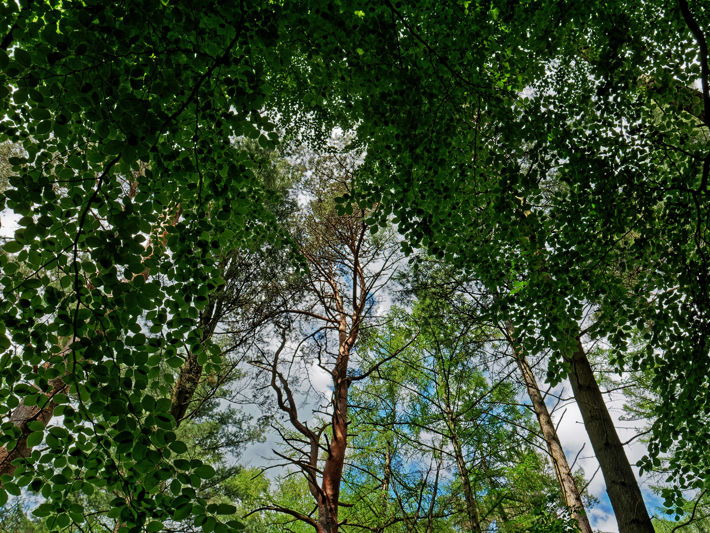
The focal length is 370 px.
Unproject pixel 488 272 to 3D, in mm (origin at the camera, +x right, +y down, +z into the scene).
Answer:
(1445, 67, 4035)

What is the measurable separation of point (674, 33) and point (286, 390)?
615 cm

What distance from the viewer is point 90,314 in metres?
1.62

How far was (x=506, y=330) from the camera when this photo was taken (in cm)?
630

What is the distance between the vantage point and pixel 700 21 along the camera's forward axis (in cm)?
373

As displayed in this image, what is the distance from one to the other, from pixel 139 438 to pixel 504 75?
4879mm

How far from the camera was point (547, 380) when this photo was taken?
2840 millimetres

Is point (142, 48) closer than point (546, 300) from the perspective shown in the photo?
Yes

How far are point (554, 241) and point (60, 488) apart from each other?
148 inches

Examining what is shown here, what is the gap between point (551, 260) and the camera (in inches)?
133

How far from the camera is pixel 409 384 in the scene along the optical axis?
28.2 feet

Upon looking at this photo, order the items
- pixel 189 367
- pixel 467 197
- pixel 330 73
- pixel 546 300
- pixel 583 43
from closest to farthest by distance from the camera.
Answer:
pixel 330 73, pixel 546 300, pixel 467 197, pixel 583 43, pixel 189 367

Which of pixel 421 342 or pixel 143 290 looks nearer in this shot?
pixel 143 290

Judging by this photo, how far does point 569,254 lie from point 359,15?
2.61 metres

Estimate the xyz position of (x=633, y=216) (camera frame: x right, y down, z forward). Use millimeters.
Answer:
(2364, -425, 3160)

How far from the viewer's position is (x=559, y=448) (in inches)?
223

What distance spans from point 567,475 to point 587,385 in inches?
81.7

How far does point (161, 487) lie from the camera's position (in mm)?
7590

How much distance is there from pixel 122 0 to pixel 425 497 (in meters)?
7.18

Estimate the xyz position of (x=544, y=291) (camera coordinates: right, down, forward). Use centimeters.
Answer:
(165, 22, 324)

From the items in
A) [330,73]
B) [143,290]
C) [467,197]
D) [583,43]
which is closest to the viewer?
[143,290]

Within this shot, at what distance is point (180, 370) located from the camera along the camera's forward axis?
24.0 ft

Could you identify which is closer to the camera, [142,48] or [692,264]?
[142,48]
